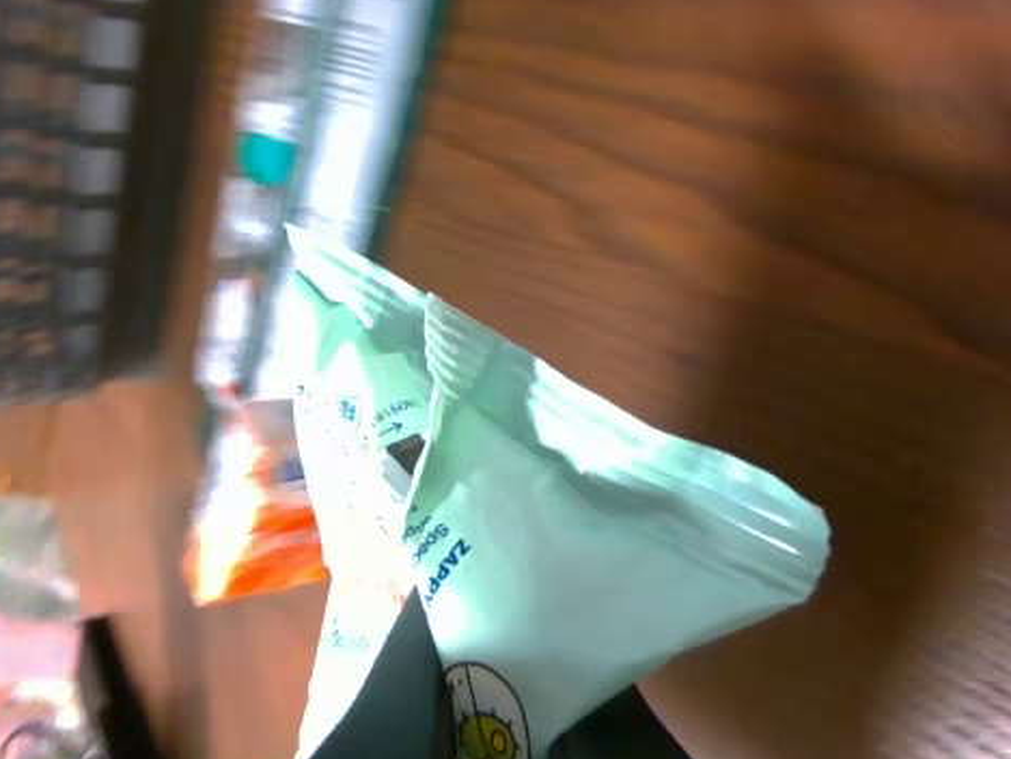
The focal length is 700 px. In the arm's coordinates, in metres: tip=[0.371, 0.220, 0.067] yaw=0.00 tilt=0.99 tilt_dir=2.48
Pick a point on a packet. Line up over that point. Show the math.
Packet: at (606, 544)
Going straight down, the gripper lands at: (767, 574)
Offset right in the picture ≈ 0.024 m (measured parallel to the ground, though from here the point appears left of the landing spot)
Offset up in the picture ≈ 0.015 m
Picture right, in the arm's axes = (cos(yaw), sin(yaw)) = (cos(0.00), sin(0.00)) = (1.000, 0.000)
Picture up, in the arm's axes = (-sin(yaw), cos(yaw)) = (0.000, 1.000)
Move = offset right * picture right + offset up * picture up = 0.024 * (1.000, 0.000) + 0.015 * (0.000, 1.000) = (0.024, 0.015) m
Target = tip + move = (0.371, 0.220) + (0.024, 0.015) = (0.395, 0.235) m
Distance to move = sqrt(0.024^2 + 0.015^2) = 0.028 m
Lined up to begin with (within 0.02 m)? 0.028 >= 0.02, so no
